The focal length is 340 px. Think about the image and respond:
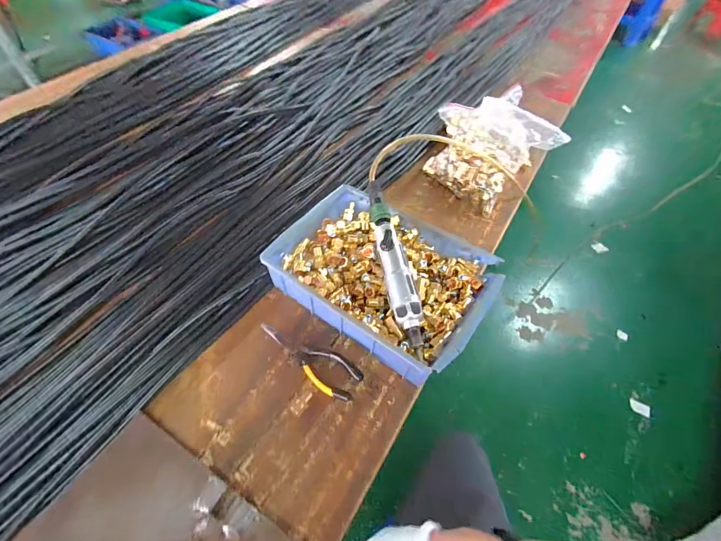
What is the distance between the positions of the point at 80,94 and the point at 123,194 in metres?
0.42

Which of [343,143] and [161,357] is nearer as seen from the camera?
[161,357]

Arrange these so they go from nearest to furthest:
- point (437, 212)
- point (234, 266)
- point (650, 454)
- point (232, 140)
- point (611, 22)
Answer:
point (234, 266) < point (437, 212) < point (232, 140) < point (650, 454) < point (611, 22)

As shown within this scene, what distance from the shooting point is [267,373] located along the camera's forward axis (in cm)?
47.0

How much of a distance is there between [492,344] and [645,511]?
66.6 cm

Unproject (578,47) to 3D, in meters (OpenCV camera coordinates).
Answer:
(0.716, -0.729, 1.126)

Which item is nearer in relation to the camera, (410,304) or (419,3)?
(410,304)

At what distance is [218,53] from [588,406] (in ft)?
5.53

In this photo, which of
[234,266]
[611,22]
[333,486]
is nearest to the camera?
[333,486]

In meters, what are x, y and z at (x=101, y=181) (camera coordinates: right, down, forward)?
(-0.498, -0.171, 0.663)

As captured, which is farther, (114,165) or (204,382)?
(114,165)

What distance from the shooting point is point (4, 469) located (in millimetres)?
380

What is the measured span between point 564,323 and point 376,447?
126.9cm

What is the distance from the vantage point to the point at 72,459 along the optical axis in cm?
38.7

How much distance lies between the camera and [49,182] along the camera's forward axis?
66.7cm

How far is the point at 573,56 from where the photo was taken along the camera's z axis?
109.3cm

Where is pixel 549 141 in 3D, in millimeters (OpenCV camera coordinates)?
(346, -236, 625)

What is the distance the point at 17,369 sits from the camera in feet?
1.48

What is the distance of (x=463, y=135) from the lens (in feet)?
2.19

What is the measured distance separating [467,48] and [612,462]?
55.62 inches

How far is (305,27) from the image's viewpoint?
1.10 meters

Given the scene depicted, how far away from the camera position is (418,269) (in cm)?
50.6

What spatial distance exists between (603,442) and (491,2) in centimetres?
167.2
